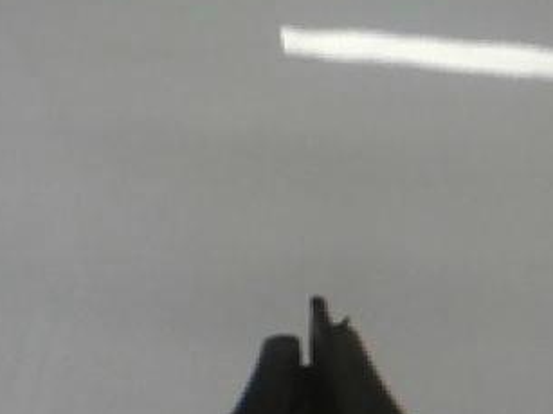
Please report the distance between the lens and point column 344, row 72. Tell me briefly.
41.0 cm from the camera.

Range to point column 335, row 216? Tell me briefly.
Depth: 42.1 cm.

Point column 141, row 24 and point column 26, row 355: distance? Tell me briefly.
approx 17.1 cm

